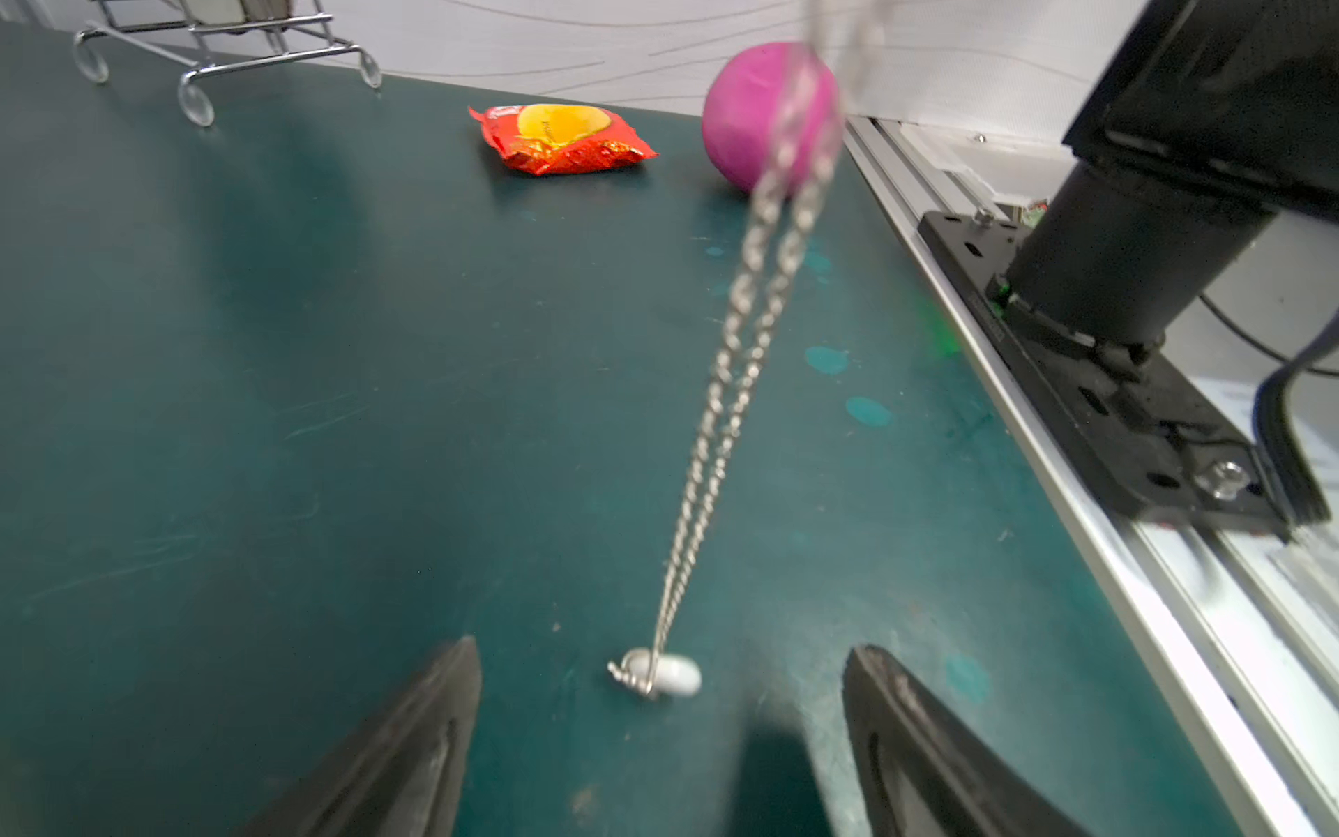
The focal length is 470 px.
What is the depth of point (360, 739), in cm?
6.8
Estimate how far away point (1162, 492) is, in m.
0.151
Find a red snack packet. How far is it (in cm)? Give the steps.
Pixel: (546, 137)
Opposite edges: (486, 141), (636, 135)
Span in pixels = √((636 - 486)² + (141 - 135)²) = 150 px
Physical span ≈ 9.3 cm
Distance from the camera = focal length × physical span / span in pixels = 470 × 9.3 / 150 = 29.1 cm
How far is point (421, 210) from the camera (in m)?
0.243
